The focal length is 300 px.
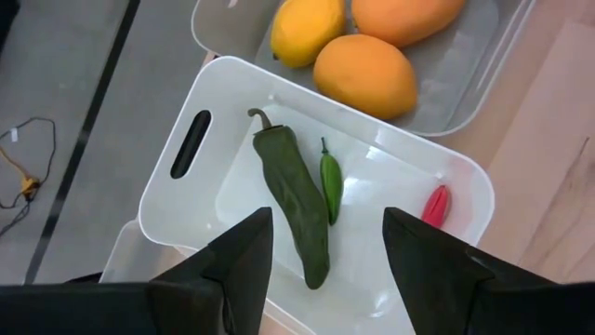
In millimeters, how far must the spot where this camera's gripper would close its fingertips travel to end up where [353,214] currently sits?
137

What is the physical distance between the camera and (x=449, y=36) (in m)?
0.229

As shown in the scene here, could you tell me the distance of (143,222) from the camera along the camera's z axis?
0.211 meters

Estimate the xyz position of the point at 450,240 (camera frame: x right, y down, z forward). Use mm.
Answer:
(39, 18, 77)

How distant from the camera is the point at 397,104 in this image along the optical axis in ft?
0.680

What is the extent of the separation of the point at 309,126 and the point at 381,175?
0.073 metres

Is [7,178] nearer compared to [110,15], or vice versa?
[110,15]

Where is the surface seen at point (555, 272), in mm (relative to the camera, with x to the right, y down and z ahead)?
(171, 68, 200)

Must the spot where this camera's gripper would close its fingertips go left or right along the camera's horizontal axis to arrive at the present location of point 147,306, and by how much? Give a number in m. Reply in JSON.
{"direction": "left", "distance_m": 0.028}

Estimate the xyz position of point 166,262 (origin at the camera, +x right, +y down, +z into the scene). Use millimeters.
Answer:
(-132, 92, 297)

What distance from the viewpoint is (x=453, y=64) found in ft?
0.746

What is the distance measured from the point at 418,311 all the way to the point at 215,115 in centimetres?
19.7

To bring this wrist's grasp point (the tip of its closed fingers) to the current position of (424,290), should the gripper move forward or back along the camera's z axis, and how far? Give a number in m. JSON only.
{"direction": "back", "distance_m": 0.032}

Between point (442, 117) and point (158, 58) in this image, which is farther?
point (158, 58)

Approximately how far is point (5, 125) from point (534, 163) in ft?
8.236

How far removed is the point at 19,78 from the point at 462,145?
2425 millimetres

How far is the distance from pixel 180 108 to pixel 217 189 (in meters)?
1.232

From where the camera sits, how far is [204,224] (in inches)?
10.20

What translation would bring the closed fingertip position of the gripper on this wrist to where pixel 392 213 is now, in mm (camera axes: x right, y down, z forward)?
(21, -5, -10)

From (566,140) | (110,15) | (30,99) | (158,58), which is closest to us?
(566,140)

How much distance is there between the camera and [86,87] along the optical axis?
1584mm

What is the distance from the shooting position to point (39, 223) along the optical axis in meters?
1.649

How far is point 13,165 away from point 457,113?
2.352 metres

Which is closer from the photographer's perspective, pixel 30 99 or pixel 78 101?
pixel 78 101

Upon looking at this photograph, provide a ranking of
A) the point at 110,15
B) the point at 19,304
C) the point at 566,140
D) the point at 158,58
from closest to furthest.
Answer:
the point at 19,304 < the point at 566,140 < the point at 158,58 < the point at 110,15

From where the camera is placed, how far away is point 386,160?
23.6 centimetres

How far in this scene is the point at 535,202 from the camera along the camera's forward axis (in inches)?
8.12
